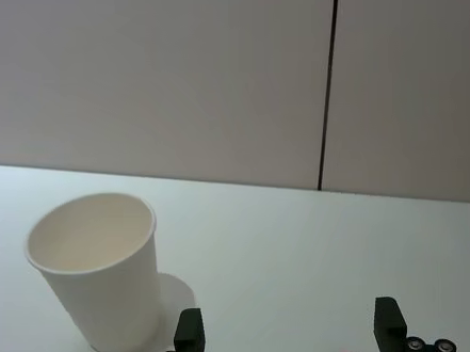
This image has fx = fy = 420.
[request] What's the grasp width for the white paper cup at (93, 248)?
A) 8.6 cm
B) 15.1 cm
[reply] A
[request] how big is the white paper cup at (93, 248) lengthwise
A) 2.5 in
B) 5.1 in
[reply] B
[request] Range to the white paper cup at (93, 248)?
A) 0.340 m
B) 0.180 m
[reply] A
